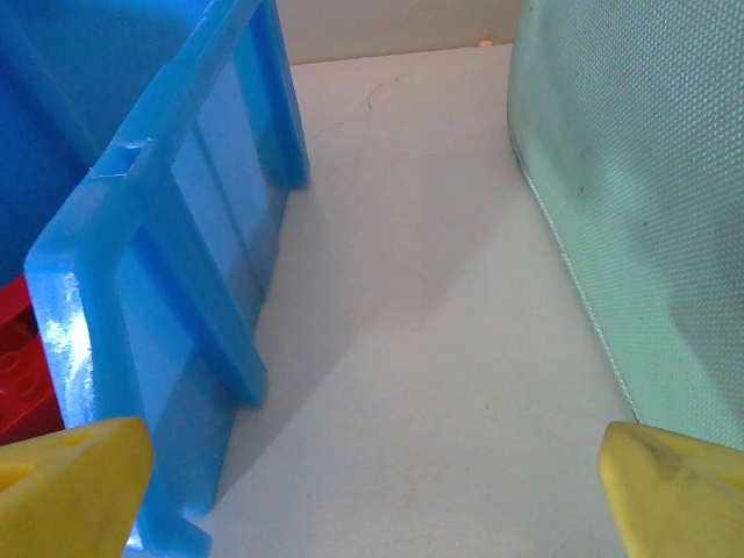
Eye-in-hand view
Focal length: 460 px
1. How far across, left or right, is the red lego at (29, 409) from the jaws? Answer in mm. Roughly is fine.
left: 126
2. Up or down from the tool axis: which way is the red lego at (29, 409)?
down
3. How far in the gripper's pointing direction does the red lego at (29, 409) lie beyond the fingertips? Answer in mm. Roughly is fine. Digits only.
55
